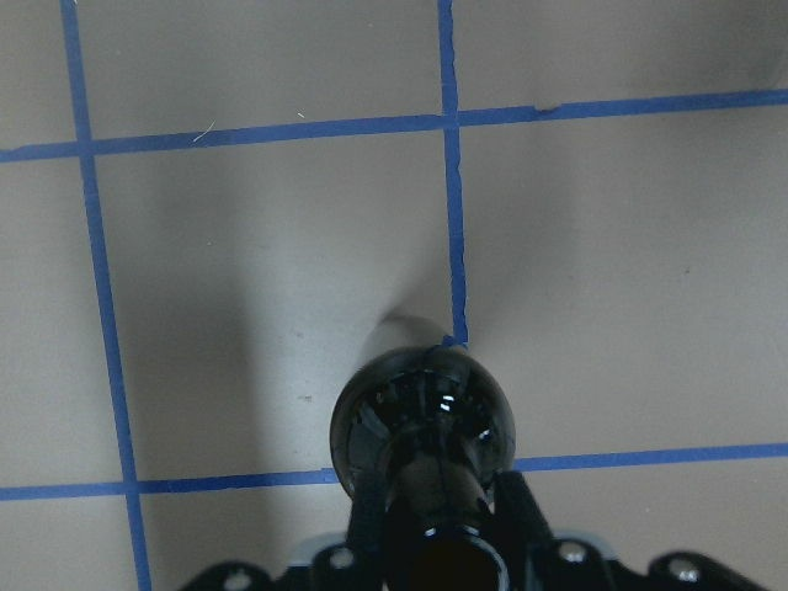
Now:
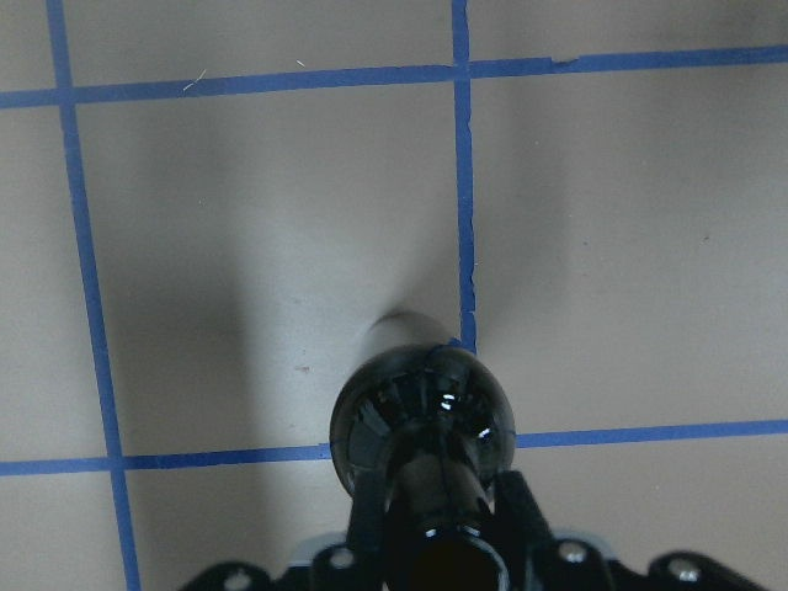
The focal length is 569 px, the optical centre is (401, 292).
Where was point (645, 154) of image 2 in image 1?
[626, 193]
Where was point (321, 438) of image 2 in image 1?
[324, 463]
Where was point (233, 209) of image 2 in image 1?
[239, 250]
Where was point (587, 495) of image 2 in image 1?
[579, 517]
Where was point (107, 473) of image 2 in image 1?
[123, 497]
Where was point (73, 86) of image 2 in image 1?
[92, 139]
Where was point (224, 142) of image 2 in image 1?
[231, 187]
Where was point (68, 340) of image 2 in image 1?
[87, 372]
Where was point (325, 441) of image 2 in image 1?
[327, 462]
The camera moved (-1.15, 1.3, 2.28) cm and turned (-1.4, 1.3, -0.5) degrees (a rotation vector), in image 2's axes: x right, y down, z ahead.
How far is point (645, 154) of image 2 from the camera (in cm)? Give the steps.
In image 1: (626, 193)
Lens distortion: small
With the camera's turn undone = (626, 193) rotated by (1.4, -1.3, 0.5) degrees = (613, 181)
Shift in x = 613 - 645 = -32 px
Pixels from centre = 613 - 401 = 212 px
Depth = (focal length * move right - pixels from centre * move ahead) / shift = (569 * (-1.15) - 212 * 2.28) / (-32) = (-654.35 - 483.36) / (-32) = -1137.71 / (-32) = 35.6 cm
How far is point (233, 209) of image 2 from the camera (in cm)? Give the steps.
In image 1: (239, 250)
Lens distortion: small
With the camera's turn undone = (239, 250) rotated by (1.4, -1.3, 0.5) degrees = (225, 234)
Shift in y = 234 - 209 = 25 px
Pixels from centre = 234 - 292 = -58 px
Depth = (focal length * move down - pixels from centre * move ahead) / shift = (569 * 1.3 - (-58) * 2.28) / 25 = (739.7 - (-132.24)) / 25 = 871.94 / 25 = 34.9 cm
